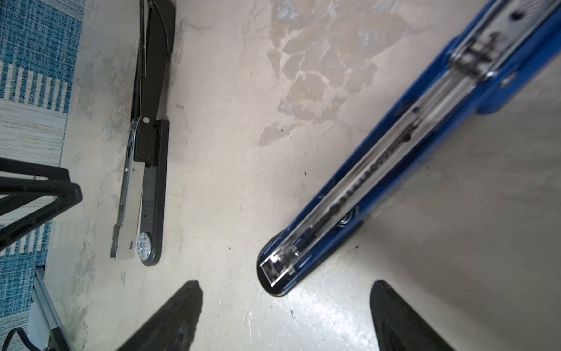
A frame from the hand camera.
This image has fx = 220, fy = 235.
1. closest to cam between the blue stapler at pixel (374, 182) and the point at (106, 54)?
The blue stapler at pixel (374, 182).
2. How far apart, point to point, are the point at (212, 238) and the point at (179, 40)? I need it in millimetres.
212 mm.
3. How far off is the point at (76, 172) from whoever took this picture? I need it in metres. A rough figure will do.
0.43 m.
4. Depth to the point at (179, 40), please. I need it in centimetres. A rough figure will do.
25 cm.
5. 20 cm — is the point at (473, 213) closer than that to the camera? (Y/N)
Y.
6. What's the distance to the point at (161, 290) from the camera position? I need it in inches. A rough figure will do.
9 in.
